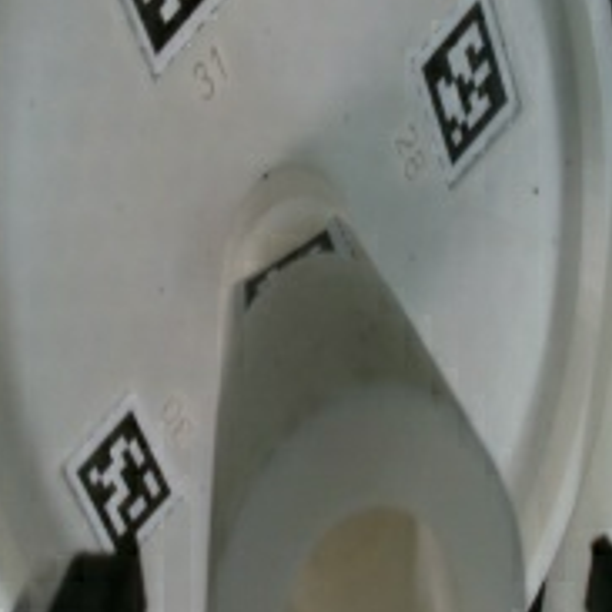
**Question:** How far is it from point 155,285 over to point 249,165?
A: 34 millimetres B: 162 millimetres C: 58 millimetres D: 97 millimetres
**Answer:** A: 34 millimetres

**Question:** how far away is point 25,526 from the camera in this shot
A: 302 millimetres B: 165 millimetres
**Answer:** B: 165 millimetres

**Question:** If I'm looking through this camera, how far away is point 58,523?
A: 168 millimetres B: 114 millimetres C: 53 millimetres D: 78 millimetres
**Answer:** A: 168 millimetres

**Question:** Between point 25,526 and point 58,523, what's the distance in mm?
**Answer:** 9 millimetres

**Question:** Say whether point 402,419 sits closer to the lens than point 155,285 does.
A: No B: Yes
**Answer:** B: Yes

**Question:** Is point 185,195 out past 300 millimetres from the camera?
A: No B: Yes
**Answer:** A: No

